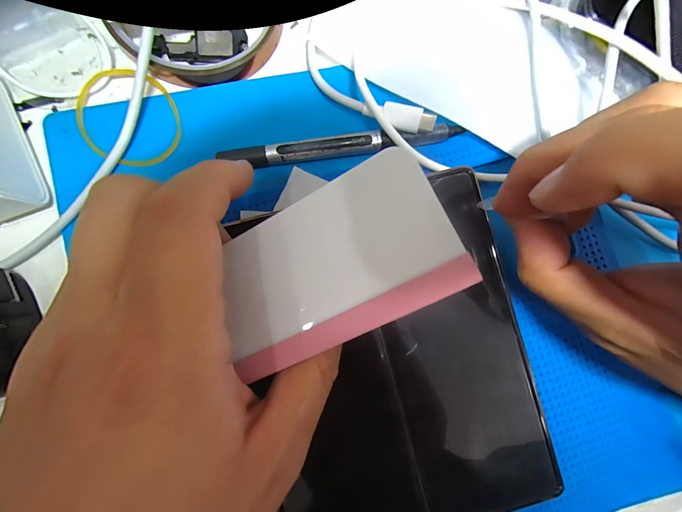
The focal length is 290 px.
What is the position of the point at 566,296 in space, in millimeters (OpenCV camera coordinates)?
(84, 15, 108)

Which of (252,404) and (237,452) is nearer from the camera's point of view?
(237,452)

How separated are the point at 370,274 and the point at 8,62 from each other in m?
0.198

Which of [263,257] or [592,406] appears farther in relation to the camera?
[592,406]

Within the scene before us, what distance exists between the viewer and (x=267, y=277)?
0.104 metres

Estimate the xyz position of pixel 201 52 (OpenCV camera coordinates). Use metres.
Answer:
(-0.069, -0.100, 0.143)

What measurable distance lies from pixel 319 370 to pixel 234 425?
0.104 feet

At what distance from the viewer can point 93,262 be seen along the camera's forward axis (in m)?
0.078

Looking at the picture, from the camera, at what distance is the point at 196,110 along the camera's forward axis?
0.145 meters

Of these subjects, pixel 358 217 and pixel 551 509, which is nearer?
pixel 358 217

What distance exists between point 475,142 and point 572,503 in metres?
0.183

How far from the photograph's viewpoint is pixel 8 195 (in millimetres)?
115

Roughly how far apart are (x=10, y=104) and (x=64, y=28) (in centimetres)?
4.5

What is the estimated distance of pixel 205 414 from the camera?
7.4 cm

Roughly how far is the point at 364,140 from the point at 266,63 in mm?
65

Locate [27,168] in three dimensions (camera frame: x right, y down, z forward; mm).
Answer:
(-141, -40, 130)

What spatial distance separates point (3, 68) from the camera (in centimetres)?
13.6

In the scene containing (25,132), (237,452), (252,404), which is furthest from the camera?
(25,132)

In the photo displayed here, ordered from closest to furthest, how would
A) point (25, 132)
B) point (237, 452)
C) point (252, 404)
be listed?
1. point (237, 452)
2. point (252, 404)
3. point (25, 132)

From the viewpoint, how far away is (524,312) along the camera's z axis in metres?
0.145

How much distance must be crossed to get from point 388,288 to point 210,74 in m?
0.131

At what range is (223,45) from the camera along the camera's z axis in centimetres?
14.3

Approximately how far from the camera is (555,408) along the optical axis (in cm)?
14.4
